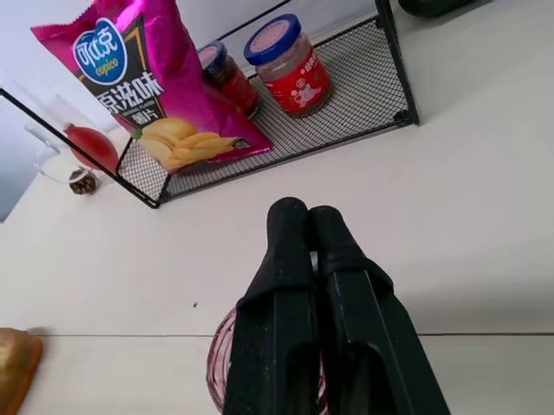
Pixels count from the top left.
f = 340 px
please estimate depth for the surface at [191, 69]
291mm.
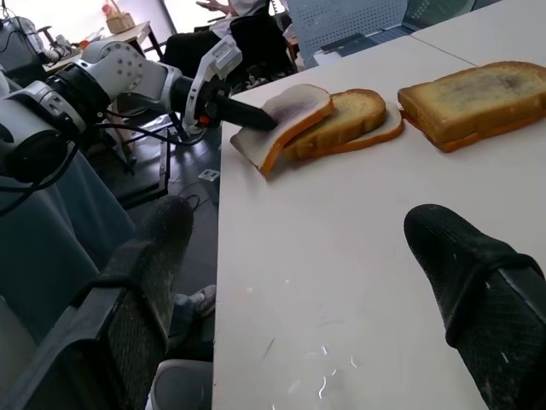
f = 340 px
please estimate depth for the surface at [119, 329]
61mm.
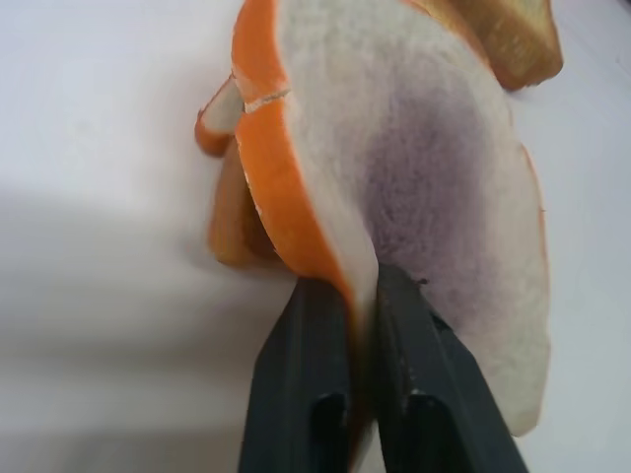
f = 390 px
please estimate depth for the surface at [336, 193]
76mm.
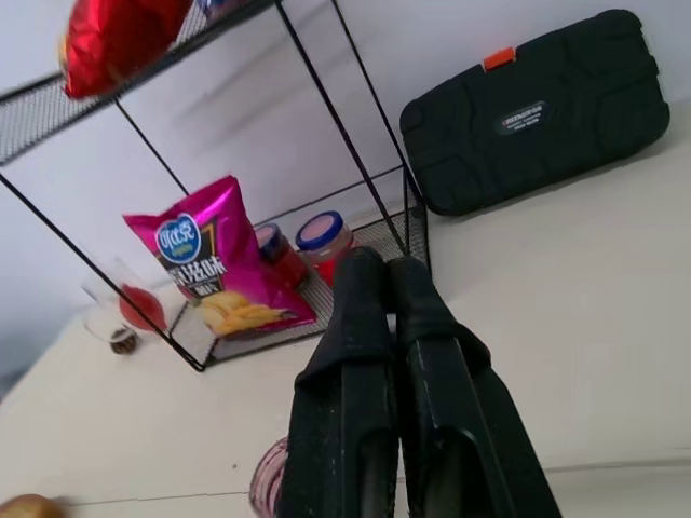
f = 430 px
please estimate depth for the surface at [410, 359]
66mm.
